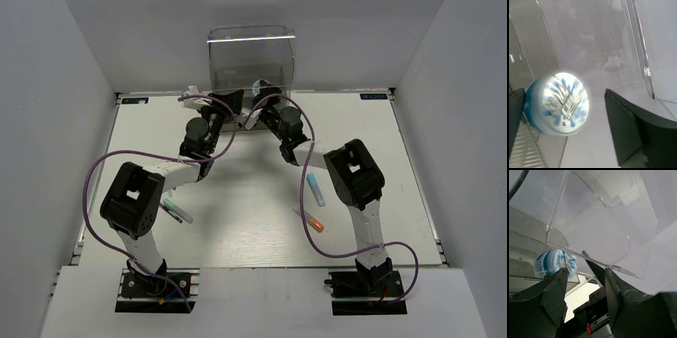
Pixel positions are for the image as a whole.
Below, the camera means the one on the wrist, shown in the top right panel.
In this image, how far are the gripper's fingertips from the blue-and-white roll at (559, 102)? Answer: ~0.6 in.
